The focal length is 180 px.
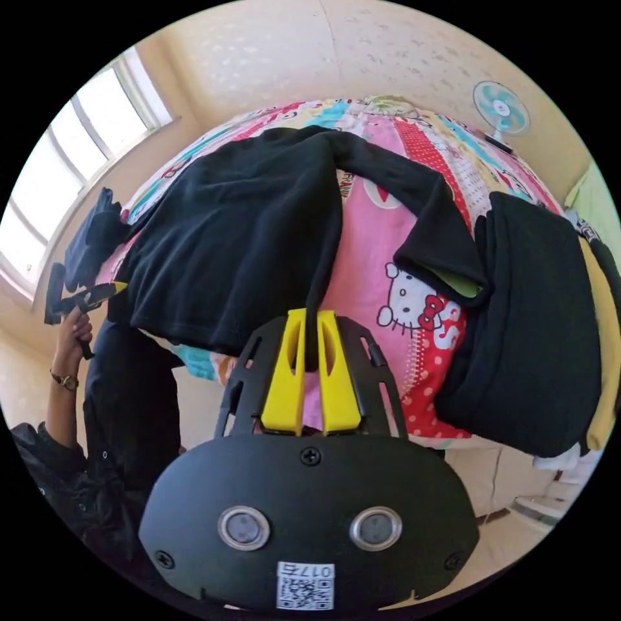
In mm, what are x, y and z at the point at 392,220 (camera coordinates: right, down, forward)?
(115, -137, 222)

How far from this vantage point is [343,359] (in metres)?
0.083

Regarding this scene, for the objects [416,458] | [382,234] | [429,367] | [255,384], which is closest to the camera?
[416,458]

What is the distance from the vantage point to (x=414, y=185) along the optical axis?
218 millimetres

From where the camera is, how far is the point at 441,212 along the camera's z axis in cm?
18.4

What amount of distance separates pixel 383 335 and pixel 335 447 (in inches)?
5.42

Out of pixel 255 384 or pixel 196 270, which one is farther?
pixel 196 270

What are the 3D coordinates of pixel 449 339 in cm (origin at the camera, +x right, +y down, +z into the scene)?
(14.0, 2.3, 15.1)

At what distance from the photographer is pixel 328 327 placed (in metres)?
0.103

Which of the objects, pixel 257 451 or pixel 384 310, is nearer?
pixel 257 451

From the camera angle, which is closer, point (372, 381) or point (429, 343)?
point (372, 381)

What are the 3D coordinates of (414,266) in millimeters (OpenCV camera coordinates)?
(115, -56, 179)

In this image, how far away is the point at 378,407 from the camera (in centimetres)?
6.3

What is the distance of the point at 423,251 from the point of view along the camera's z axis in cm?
17.1

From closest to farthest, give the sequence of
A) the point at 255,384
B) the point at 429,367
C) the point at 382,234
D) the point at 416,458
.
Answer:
the point at 416,458
the point at 255,384
the point at 429,367
the point at 382,234

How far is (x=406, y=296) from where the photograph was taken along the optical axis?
17.4 centimetres

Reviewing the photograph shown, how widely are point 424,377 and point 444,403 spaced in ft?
0.105

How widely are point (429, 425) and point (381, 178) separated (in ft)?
1.190

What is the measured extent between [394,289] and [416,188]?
195 mm

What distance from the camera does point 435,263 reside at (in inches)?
6.49

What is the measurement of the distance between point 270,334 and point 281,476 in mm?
69

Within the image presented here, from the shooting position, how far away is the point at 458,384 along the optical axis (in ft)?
0.425

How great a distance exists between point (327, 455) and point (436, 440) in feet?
0.624
